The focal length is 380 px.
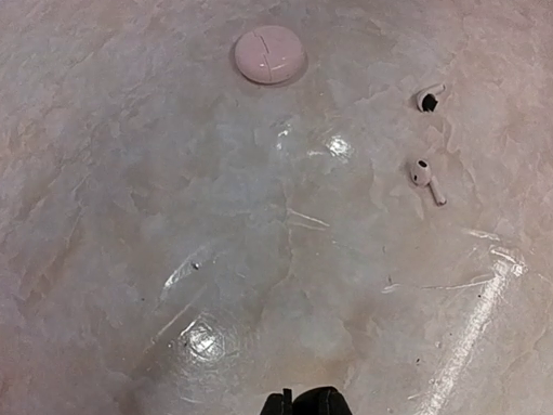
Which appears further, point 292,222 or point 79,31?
point 79,31

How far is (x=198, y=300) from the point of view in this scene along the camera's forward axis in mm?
212

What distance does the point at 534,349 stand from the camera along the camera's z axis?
7.67 inches

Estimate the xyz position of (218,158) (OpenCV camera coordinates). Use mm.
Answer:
(-37, -31, 242)

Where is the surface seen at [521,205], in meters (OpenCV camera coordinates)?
(0.170, -0.003, 0.229)

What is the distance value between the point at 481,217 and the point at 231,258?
162 mm

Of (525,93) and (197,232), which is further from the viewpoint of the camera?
(525,93)

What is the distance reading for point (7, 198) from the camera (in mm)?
237

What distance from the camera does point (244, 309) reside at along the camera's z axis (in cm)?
21.0

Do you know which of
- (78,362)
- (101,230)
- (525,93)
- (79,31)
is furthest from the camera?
(79,31)

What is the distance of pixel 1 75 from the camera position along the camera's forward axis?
280 mm

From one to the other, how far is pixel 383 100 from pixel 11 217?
0.28 m

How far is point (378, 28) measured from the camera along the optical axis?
28.2 centimetres

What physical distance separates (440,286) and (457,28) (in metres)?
0.23

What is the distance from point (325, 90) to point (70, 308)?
0.731 ft

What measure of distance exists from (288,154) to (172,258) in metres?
0.10

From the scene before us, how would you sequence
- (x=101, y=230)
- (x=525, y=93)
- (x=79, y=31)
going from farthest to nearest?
(x=79, y=31) > (x=525, y=93) > (x=101, y=230)

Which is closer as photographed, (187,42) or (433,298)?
(433,298)

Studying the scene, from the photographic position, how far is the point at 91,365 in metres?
0.20

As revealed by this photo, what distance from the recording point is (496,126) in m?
0.25

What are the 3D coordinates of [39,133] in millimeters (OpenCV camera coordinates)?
(-184, -58, 254)

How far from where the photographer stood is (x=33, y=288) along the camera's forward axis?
21.5cm

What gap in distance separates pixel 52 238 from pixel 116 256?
0.05 m
